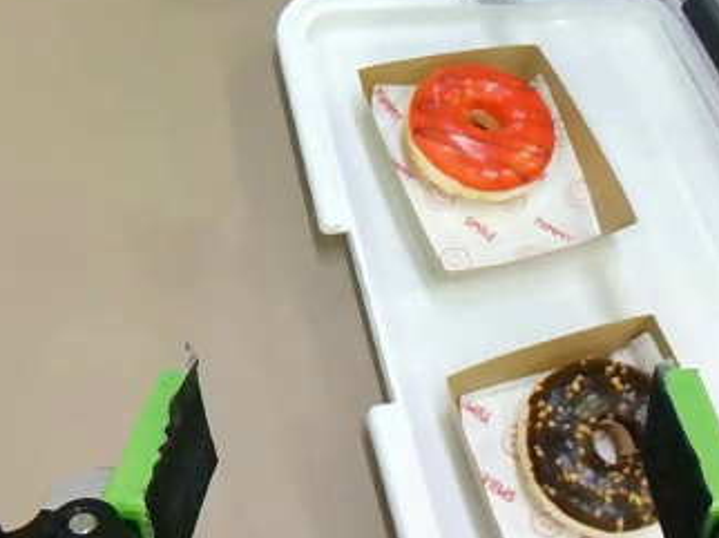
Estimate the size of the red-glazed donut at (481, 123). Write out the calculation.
True span ~ 8.9 cm
Edge pixels: (407, 132), (552, 132)
Apparent span = 552 - 407 = 145 px
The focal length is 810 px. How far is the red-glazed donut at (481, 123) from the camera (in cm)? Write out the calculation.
Distance from the camera = focal length * true span / apparent span = 810 * 8.9 / 145 = 49.7 cm
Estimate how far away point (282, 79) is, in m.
0.51
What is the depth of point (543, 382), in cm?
39.6
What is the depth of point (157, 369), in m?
0.39
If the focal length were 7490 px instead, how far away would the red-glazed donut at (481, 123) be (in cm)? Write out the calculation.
Distance from the camera = focal length * true span / apparent span = 7490 * 8.9 / 145 = 459.7 cm
